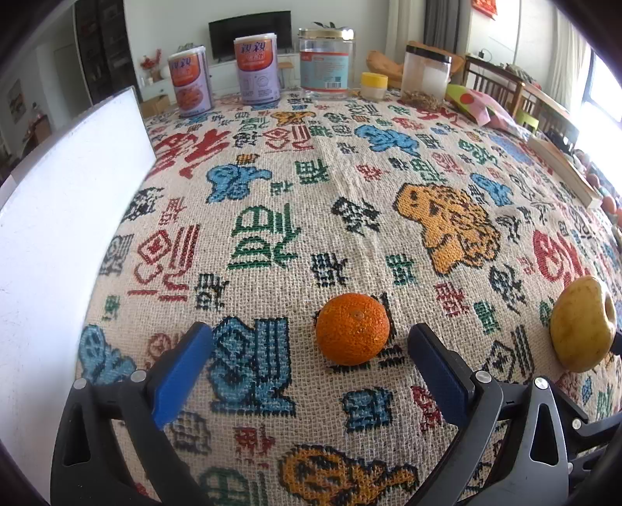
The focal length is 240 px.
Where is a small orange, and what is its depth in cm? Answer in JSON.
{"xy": [352, 329], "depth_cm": 9.1}
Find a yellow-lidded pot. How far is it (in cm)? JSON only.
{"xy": [374, 86], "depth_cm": 31.3}
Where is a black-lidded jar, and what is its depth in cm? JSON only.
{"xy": [426, 76], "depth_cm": 28.5}
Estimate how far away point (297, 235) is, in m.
0.152
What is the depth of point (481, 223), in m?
0.157
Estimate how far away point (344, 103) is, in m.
0.311
